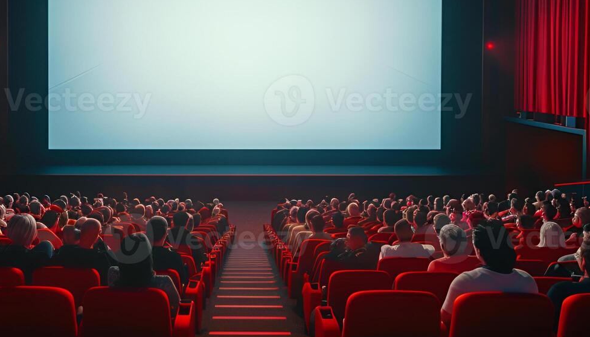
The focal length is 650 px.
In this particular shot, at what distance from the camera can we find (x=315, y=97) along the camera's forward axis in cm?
1535

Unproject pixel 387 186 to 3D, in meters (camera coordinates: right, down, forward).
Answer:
(1.96, 0.36, 14.05)

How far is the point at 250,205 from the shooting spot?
13839 millimetres

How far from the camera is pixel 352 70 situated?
15254 millimetres

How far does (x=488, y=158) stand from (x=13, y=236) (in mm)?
13606

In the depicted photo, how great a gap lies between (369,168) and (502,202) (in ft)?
18.3

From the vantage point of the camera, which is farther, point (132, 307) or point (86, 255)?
point (86, 255)

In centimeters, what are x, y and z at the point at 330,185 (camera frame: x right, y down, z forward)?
(73, 35, 1398)

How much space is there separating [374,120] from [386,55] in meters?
1.56

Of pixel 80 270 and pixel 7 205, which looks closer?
pixel 80 270

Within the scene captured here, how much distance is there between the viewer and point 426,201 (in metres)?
12.8

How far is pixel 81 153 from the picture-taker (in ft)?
50.0

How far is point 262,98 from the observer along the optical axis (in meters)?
15.3

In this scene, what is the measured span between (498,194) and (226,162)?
20.5 ft

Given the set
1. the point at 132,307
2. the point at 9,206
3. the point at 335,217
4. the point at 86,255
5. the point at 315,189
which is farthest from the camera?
the point at 315,189

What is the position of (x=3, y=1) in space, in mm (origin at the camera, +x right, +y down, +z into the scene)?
(-6679, -3822, 14170)

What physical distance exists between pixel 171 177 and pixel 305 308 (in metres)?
9.76

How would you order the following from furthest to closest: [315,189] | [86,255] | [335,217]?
[315,189] → [335,217] → [86,255]

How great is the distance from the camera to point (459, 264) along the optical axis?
362 centimetres

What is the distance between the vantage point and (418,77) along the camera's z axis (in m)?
15.5

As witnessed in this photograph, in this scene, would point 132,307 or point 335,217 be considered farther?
point 335,217

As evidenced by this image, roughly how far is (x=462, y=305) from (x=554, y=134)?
11778mm

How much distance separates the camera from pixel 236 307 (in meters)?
5.04
